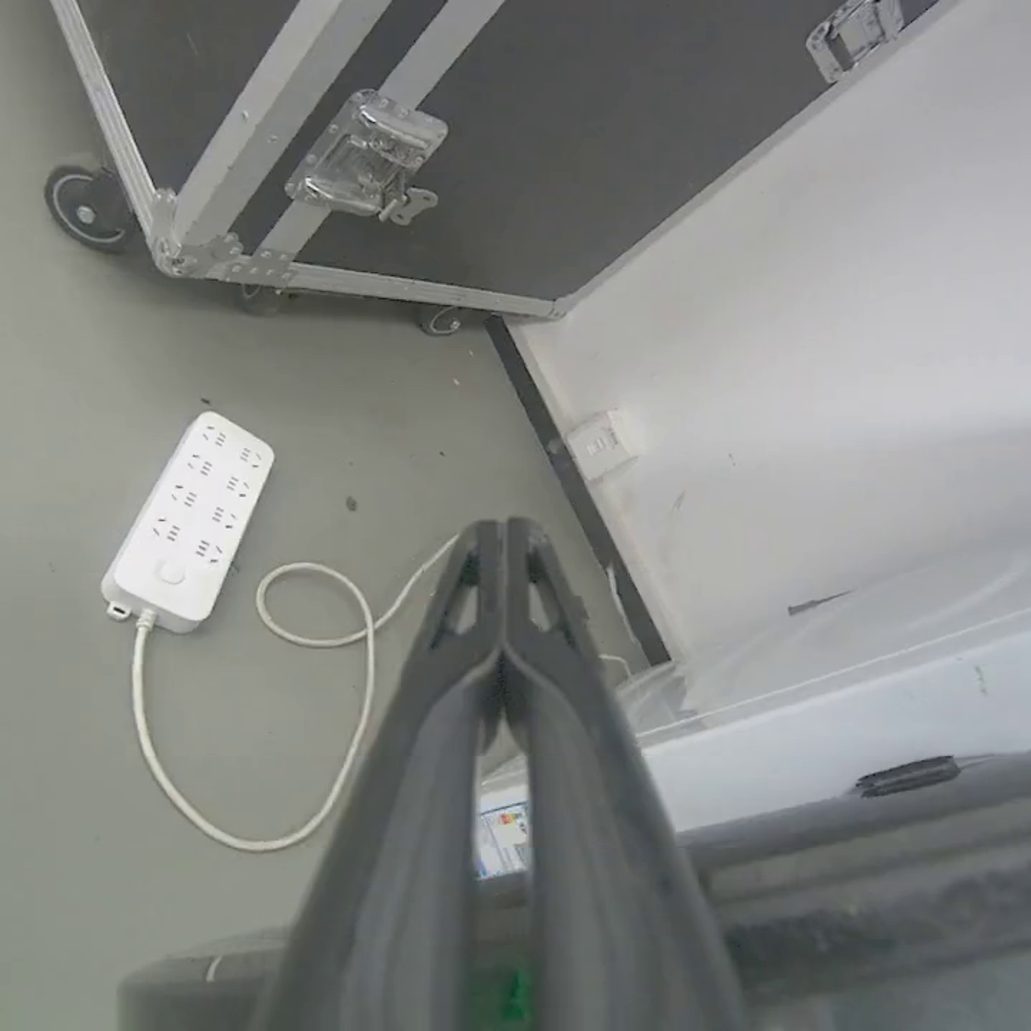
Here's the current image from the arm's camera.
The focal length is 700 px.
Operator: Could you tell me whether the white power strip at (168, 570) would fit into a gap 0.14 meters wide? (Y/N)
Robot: Y.
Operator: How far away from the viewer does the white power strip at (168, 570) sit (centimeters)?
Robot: About 65.6 centimeters.
